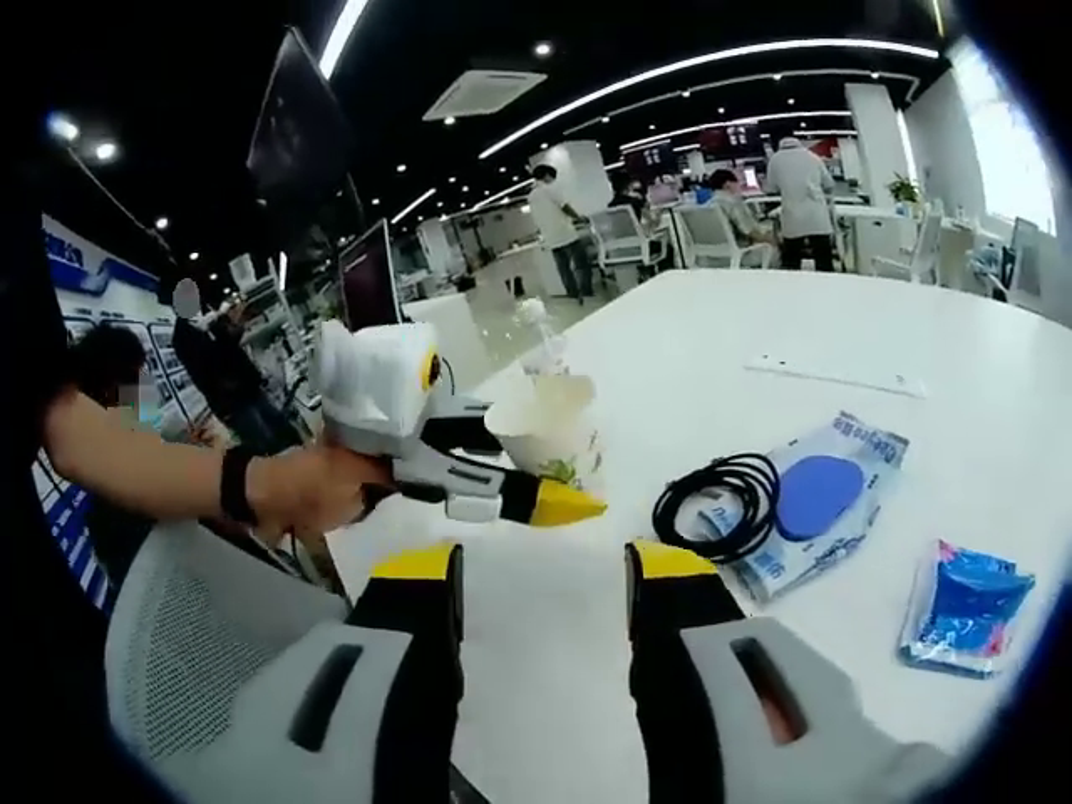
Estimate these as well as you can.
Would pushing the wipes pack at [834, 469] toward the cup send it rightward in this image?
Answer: no
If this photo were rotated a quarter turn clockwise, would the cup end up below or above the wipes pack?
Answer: above
